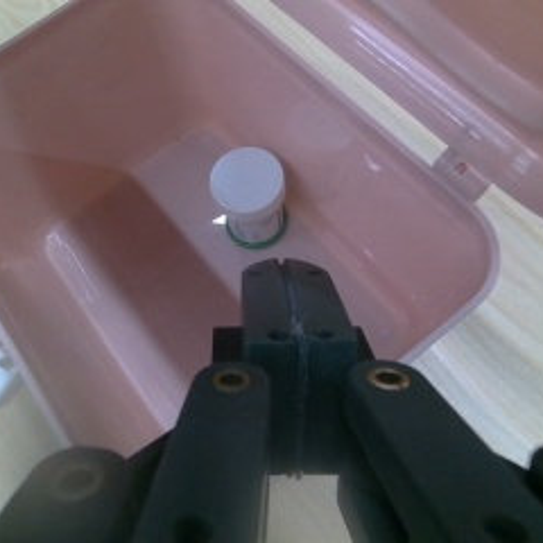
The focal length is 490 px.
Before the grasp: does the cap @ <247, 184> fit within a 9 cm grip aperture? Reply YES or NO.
YES
